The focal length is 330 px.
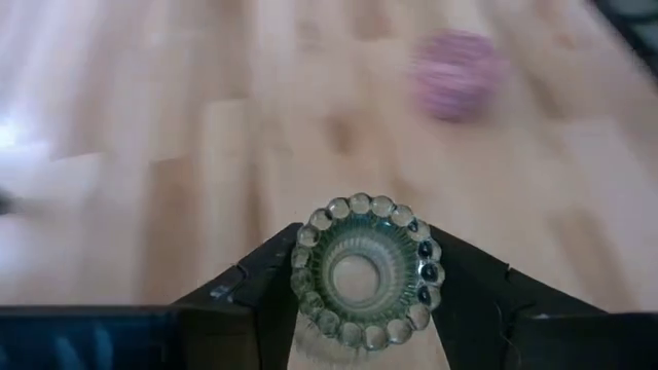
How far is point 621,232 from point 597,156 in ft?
0.18

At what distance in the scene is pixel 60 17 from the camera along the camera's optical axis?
345mm

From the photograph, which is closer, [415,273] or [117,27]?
[415,273]

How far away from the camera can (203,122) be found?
0.27 meters

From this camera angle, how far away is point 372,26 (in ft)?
1.01

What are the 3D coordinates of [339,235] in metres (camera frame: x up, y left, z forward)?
(-0.013, -0.002, 0.090)

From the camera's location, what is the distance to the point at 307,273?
8.4cm

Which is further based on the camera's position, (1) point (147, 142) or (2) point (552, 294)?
(1) point (147, 142)

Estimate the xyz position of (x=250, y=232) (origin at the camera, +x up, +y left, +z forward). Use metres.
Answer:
(-0.030, 0.054, 0.224)

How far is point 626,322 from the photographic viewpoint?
39 millimetres

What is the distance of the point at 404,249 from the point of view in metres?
0.09

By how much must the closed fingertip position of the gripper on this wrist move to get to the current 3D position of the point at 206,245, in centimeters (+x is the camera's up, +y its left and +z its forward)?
(-1.9, 9.4, 11.2)

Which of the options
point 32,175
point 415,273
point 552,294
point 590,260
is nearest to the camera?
point 552,294

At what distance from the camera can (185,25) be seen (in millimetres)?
327

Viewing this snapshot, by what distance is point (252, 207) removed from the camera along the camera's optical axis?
9.13 inches

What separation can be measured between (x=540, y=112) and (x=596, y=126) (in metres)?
0.04

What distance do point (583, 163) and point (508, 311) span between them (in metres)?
0.23

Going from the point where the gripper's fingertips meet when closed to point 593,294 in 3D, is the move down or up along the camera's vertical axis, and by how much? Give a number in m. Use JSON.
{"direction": "down", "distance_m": 0.043}

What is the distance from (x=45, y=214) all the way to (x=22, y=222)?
1.6 cm

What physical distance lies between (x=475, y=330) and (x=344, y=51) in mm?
271

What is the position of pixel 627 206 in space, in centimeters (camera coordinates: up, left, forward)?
(-1.2, -19.3, 21.4)

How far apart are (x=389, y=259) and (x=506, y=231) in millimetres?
157

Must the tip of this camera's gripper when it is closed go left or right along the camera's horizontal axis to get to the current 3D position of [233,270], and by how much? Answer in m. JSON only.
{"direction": "left", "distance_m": 0.032}

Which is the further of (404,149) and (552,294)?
(404,149)

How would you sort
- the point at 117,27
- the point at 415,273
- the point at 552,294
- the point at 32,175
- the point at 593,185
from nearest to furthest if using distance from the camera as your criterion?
1. the point at 552,294
2. the point at 415,273
3. the point at 593,185
4. the point at 32,175
5. the point at 117,27

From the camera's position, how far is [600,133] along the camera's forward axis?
0.24 meters

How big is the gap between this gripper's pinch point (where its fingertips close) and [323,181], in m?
0.13
